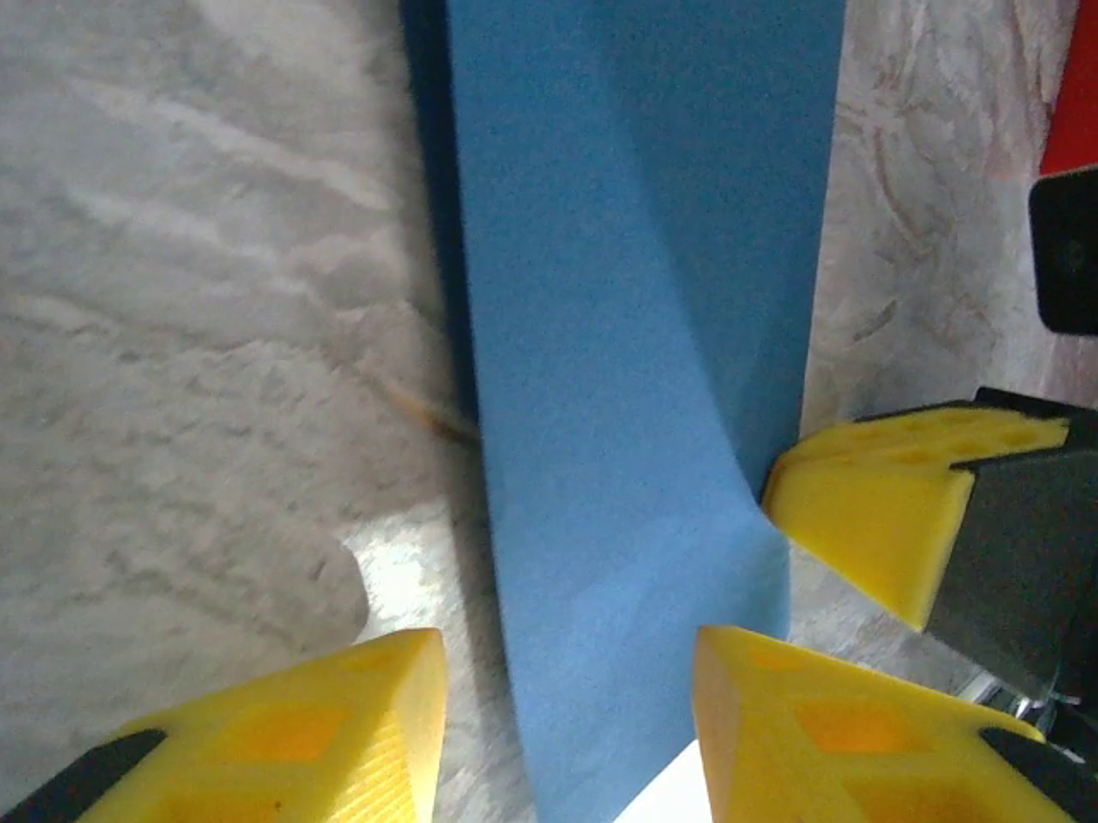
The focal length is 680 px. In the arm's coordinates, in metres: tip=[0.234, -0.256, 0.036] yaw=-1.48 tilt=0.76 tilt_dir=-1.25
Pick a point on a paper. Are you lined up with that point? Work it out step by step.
Paper: pixel (635, 343)
Spot straight below the gripper: (471, 599)
Error right in the picture ≈ 0.034 m
Error up in the picture ≈ 0.038 m
Picture right, in the arm's axes = (cos(yaw), sin(yaw)) = (cos(-1.48), sin(-1.48)) = (0.091, -0.996)
Picture up, in the arm's axes = (-sin(yaw), cos(yaw)) = (0.996, 0.091)
Move = error right * picture right + error up * picture up = 0.034 * (0.091, -0.996) + 0.038 * (0.996, 0.091) = (0.041, -0.030) m
Goal = tip + move = (0.234, -0.256) + (0.041, -0.030) = (0.275, -0.286) m
Length of the move = sqrt(0.041^2 + (-0.030)^2) = 0.051 m
Lined up (within 0.02 m)? 0.051 >= 0.02, so no
